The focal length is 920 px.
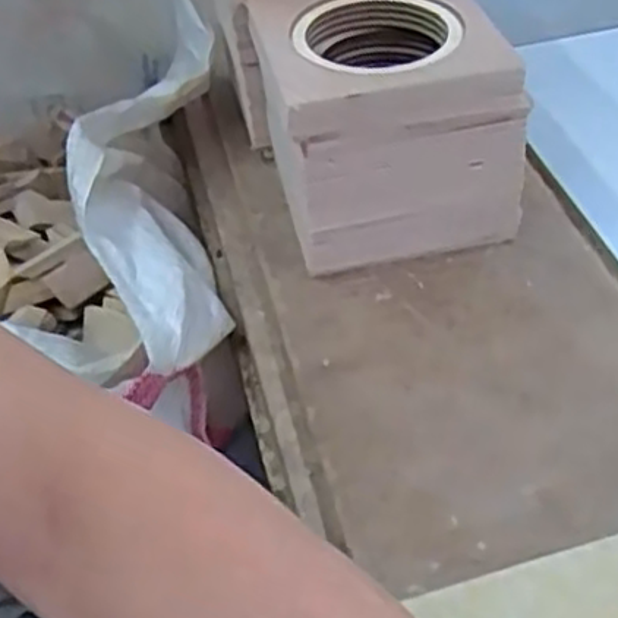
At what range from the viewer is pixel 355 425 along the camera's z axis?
44.9cm

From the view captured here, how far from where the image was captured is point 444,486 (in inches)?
16.34

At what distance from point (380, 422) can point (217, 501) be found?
18.1cm

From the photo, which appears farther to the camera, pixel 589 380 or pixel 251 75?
pixel 251 75

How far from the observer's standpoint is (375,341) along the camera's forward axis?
48.9 centimetres

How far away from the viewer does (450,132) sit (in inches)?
18.30

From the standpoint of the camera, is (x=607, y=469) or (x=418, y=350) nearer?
(x=607, y=469)

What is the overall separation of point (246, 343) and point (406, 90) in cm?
17.5

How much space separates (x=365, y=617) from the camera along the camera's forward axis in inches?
10.40

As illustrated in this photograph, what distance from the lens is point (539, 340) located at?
18.47 inches

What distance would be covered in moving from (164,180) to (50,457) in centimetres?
38.1

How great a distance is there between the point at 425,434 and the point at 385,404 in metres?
0.026

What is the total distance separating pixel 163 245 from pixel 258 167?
0.108 m

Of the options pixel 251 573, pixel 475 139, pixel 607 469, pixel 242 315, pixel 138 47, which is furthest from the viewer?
pixel 138 47

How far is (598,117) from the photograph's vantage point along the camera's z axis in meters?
0.619

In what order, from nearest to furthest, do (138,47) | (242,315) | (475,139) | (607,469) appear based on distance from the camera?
(607,469), (475,139), (242,315), (138,47)

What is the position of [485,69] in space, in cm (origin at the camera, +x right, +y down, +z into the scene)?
(8.9, -12.0, 44.9)

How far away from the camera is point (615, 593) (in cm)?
36.0

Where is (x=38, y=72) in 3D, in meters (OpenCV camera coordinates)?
(-0.226, -0.199, 0.776)

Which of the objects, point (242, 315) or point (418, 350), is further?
point (242, 315)

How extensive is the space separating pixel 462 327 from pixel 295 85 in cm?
15.5

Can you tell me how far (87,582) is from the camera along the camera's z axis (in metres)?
0.274

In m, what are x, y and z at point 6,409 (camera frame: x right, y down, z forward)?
(-0.088, 0.029, 0.279)
